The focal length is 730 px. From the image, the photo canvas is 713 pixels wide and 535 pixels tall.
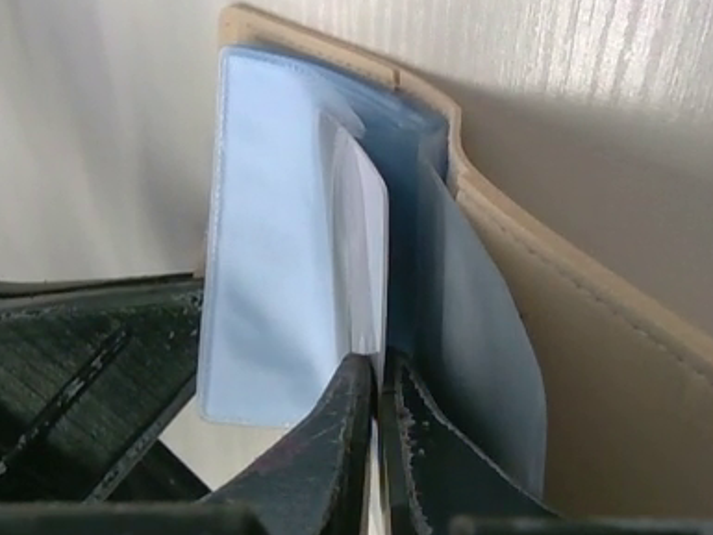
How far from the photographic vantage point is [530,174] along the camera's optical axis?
126 mm

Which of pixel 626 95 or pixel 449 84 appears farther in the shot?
pixel 449 84

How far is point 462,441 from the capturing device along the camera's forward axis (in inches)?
3.81

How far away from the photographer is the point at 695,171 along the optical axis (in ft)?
0.340

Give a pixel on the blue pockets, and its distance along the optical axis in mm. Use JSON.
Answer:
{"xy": [271, 245], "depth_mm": 177}

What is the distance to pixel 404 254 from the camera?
0.506 ft

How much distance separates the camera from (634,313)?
117 mm

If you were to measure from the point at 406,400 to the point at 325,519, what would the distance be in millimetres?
44

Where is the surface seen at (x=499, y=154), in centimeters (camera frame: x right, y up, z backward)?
(2.6, 2.0, -12.9)

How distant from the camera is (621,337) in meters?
0.120

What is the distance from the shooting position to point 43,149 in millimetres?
297

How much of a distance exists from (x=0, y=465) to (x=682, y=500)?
15.7 centimetres

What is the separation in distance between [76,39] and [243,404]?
5.32 inches

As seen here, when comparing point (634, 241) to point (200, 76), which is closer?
point (634, 241)

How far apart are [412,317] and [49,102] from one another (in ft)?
0.621

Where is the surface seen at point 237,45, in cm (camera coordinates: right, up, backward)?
(-2.6, 4.9, -16.0)

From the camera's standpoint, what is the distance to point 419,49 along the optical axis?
135mm

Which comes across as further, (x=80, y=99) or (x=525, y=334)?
(x=80, y=99)

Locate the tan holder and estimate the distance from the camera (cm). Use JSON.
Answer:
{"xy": [641, 374], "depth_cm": 12.0}
